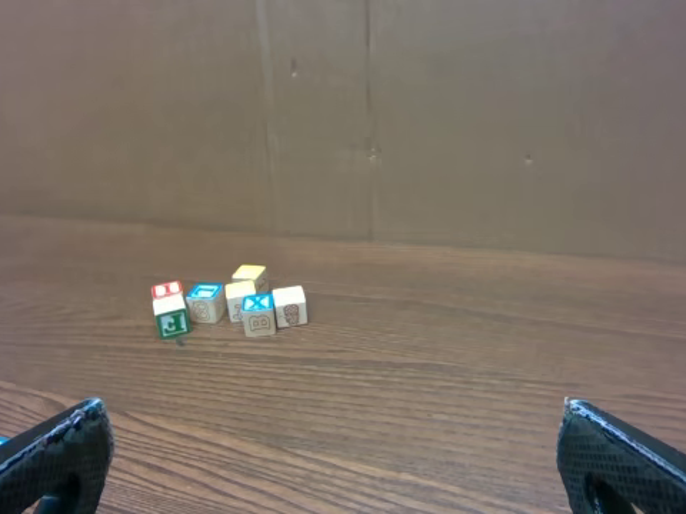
the blue-sided lion block at pixel x=257, y=307 sideways distance from gripper ... left 0.073 m
the blue-sided lion block at pixel x=257, y=307 axial distance ahead of gripper ... 0.315 m
